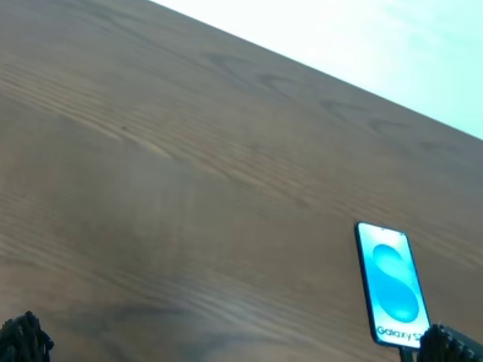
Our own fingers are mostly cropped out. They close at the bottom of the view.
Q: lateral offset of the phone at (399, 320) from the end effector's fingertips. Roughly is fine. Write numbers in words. one hundred eighty-four millimetres right
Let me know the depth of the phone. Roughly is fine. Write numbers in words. four hundred thirty-nine millimetres
